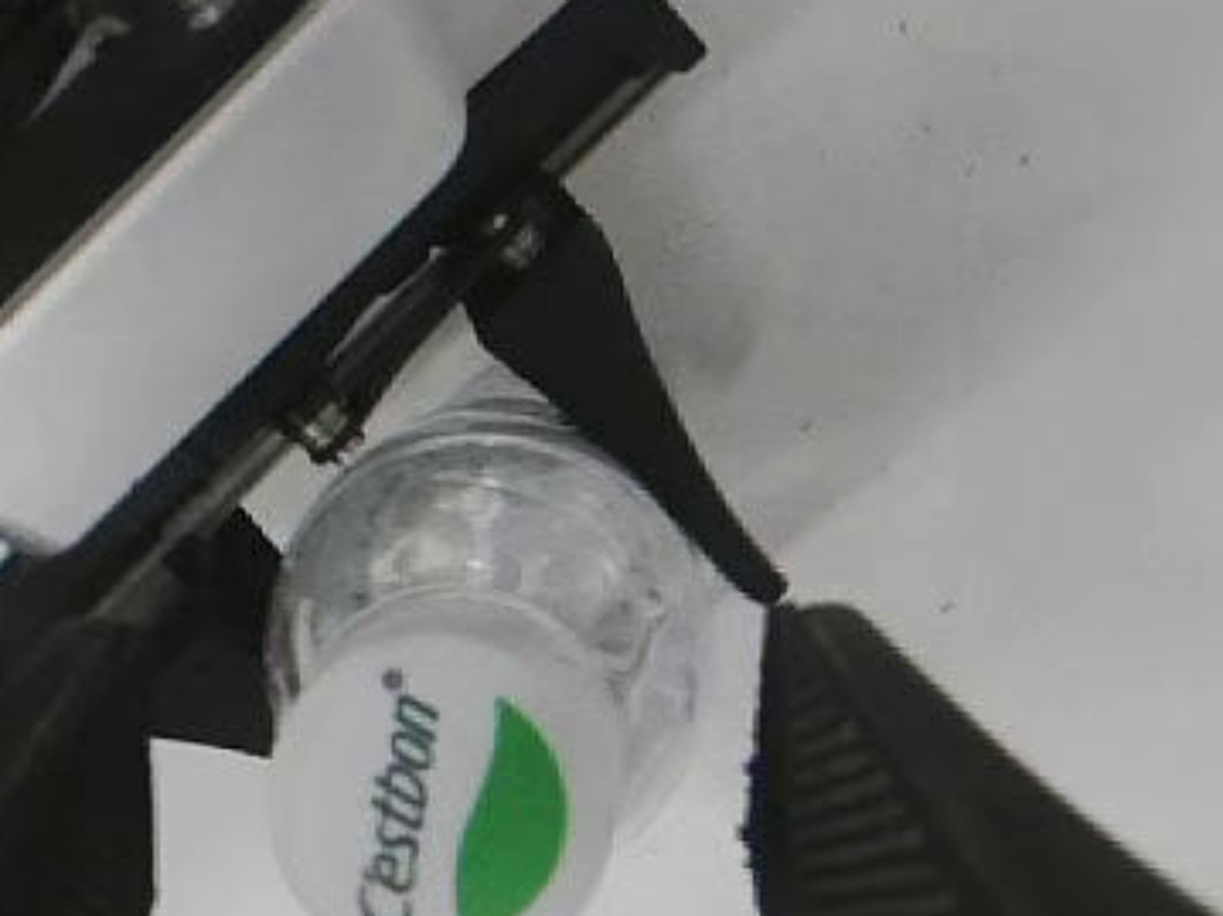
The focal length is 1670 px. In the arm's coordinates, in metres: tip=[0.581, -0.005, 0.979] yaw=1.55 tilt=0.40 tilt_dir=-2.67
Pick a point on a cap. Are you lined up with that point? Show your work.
Cap: at (441, 815)
Where the gripper would land: (541, 605)
Gap right in the image ≈ -0.009 m
Gap up in the image ≈ -0.019 m
Image right, in the arm's axes = (cos(yaw), sin(yaw)) = (cos(1.55), sin(1.55)) = (0.021, 1.000)
Image up, in the arm's axes = (-sin(yaw), cos(yaw)) = (-1.000, 0.021)
Move = gap right × image right + gap up × image up = -0.009 × (0.021, 1.000) + (-0.019) × (-1.000, 0.021) = (0.019, -0.009) m
Target = tip + move = (0.581, -0.005) + (0.019, -0.009) = (0.600, -0.014) m
Distance to move = √(0.019² + (-0.009)²) = 0.021 m
Lined up (within 0.02 m)? 0.021 ≥ 0.02, so no
